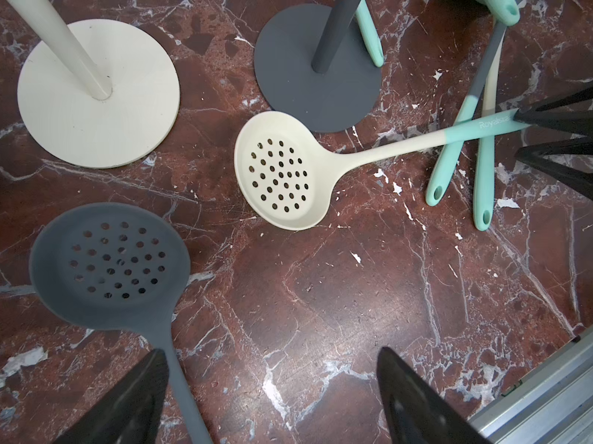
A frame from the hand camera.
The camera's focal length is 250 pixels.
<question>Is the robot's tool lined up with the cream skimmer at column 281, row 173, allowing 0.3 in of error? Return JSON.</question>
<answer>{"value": false}</answer>
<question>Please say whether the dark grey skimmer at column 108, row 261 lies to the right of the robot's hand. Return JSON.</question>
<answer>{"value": false}</answer>
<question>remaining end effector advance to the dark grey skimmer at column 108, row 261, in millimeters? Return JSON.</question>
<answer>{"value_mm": 99}</answer>
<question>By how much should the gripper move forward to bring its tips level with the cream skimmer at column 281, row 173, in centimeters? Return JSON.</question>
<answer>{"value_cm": 16.3}</answer>
